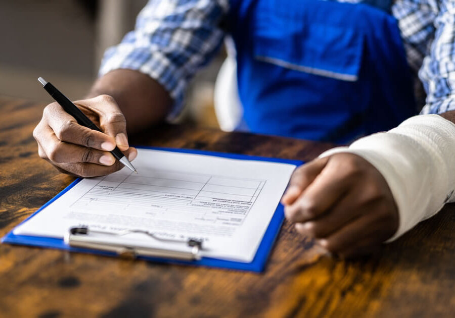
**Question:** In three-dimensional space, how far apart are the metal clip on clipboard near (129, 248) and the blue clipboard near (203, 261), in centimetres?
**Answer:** 6.3 centimetres

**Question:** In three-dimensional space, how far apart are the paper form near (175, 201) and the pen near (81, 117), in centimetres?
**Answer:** 14.6 centimetres

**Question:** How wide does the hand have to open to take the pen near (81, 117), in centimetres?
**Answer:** 1.1 centimetres

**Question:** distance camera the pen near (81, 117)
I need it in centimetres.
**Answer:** 81.4 centimetres

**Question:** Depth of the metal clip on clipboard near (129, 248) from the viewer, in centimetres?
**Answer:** 65.7 centimetres

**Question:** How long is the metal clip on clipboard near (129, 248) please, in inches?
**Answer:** 4.4 inches

